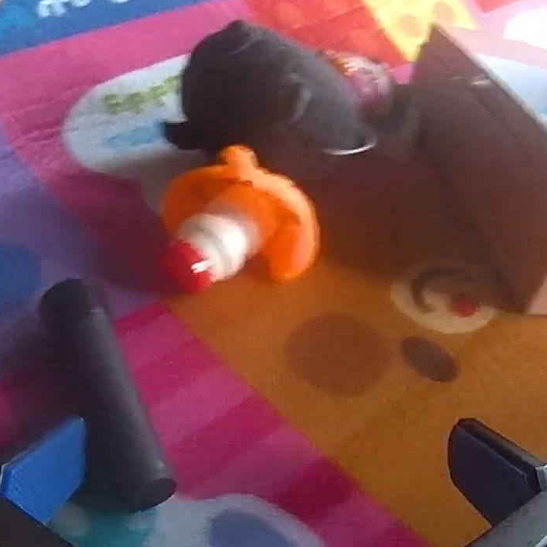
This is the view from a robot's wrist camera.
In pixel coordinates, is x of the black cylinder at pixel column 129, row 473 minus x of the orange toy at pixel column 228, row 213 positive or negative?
negative

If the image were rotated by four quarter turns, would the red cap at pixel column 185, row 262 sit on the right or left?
left

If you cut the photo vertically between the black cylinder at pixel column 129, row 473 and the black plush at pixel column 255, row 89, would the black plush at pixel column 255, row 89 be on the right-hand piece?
yes

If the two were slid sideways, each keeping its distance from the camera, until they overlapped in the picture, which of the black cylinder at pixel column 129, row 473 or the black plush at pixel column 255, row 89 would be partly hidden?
the black plush

